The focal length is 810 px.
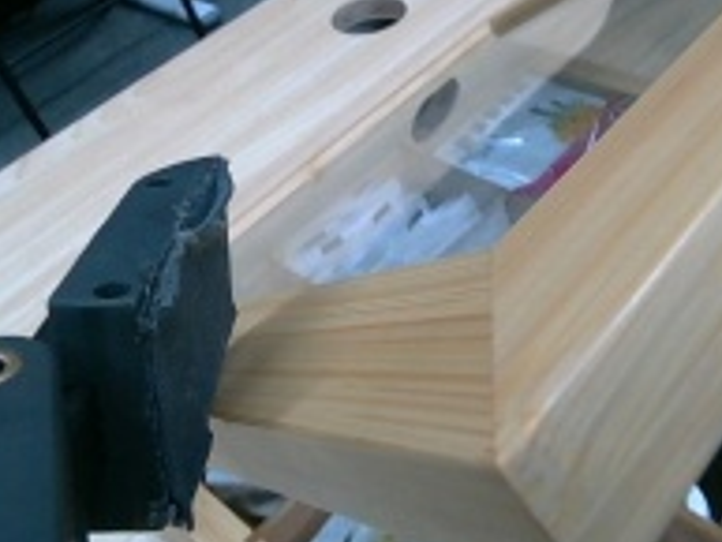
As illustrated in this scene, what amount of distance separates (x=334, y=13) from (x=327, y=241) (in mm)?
299

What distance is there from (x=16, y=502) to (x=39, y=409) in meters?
0.011

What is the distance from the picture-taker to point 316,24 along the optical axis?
0.529 m

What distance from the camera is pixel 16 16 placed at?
218.3 cm

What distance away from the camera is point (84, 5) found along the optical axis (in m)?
2.159

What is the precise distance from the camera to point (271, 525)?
20.6cm

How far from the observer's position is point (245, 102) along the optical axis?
0.478 meters

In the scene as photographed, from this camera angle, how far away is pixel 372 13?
0.527m

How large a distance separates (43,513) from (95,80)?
6.477ft

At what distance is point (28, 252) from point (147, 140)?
96 millimetres

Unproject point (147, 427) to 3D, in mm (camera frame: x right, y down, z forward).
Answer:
(-21, 16, 82)

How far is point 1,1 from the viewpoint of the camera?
215.3 centimetres

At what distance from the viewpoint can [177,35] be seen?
1.967 metres

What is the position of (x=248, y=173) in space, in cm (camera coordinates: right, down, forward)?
(-6.0, -5.2, 43.0)

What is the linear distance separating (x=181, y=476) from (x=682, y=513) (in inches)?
5.51

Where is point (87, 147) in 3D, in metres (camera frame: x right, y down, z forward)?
(-0.160, -0.072, 0.475)

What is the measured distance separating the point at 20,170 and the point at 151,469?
0.435 metres

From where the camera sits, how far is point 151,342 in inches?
3.18
